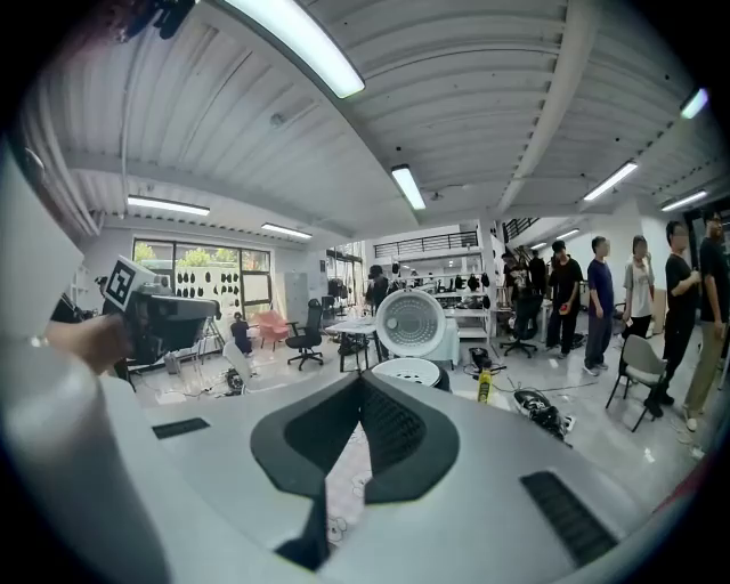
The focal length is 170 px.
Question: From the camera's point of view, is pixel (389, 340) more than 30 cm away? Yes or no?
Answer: Yes

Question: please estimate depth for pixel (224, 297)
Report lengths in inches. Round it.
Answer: Pixel (224, 297) appears at a camera distance of 138 in.

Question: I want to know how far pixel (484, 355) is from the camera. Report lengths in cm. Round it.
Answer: The range from the camera to pixel (484, 355) is 215 cm.

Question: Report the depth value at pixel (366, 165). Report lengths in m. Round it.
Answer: Pixel (366, 165) sits 1.97 m from the camera.

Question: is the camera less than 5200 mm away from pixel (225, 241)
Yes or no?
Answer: Yes

